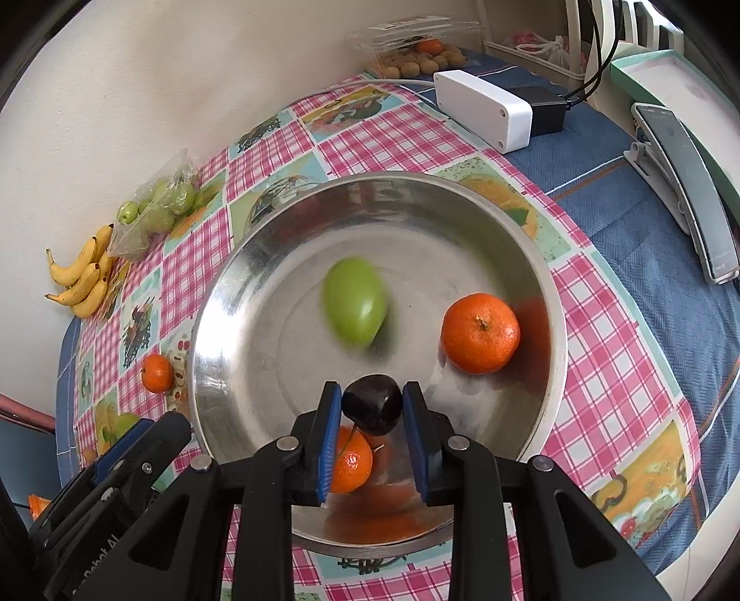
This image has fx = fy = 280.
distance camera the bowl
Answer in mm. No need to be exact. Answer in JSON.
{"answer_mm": 191}
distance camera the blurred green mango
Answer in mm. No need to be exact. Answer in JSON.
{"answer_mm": 146}
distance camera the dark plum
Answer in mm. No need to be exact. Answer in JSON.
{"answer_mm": 112}
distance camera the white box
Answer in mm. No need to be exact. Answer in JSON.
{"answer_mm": 176}
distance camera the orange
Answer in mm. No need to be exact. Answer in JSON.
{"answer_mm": 119}
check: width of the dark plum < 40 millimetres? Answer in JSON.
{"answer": true}
